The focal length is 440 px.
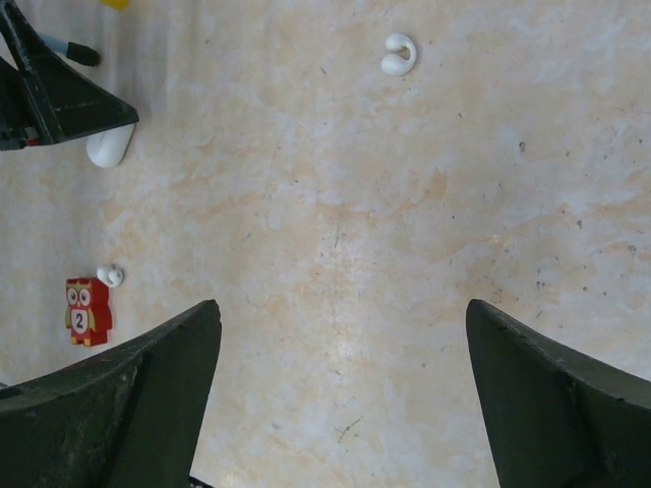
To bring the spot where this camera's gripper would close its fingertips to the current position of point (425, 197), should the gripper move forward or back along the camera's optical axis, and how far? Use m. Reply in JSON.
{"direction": "forward", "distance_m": 0.141}

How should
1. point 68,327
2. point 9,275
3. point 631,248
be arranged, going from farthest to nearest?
point 9,275, point 68,327, point 631,248

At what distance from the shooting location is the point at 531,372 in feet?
0.305

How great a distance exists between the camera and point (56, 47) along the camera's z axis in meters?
0.455

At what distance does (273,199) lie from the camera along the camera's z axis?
1.176 feet

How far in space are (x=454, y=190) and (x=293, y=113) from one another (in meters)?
0.143

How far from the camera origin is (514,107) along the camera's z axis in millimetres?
259

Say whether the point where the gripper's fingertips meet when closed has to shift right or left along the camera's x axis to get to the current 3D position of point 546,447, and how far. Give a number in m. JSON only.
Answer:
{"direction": "right", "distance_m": 0.039}

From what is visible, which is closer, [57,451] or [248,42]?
[57,451]

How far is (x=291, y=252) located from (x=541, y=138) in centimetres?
19.5

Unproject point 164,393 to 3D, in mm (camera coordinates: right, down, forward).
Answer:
(-37, 35, 104)

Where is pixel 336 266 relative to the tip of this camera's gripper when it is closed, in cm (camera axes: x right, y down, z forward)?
(0.2, -0.4, 18.0)

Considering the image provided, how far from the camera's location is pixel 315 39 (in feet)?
1.096

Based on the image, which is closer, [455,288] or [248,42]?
[455,288]

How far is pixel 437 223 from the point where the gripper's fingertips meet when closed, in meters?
0.157

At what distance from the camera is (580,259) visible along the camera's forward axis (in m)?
0.241

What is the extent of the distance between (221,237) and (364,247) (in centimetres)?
14.0

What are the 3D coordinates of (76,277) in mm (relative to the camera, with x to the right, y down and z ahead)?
(-278, 37, 510)

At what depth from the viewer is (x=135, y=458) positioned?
0.090 m

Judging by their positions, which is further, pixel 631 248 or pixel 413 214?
pixel 413 214

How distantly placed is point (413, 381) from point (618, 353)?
126 mm

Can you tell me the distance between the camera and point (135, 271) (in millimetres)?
454

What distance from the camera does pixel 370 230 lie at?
31.3 cm

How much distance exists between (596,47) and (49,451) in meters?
0.292

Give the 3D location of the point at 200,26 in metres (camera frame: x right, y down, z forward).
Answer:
(-0.110, -0.193, 0.398)

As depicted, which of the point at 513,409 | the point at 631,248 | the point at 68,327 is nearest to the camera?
the point at 513,409

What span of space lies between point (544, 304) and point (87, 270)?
46.0cm
